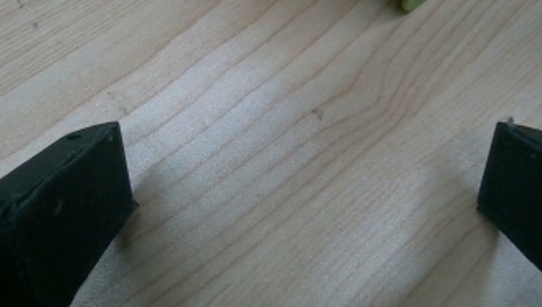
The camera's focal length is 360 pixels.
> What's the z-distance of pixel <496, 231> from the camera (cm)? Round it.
9 cm
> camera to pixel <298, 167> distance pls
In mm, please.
100 mm
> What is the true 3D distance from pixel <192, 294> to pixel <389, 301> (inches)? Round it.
2 in
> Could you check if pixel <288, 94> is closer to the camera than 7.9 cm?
no
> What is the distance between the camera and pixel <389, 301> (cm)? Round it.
9 cm
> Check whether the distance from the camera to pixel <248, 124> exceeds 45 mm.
yes
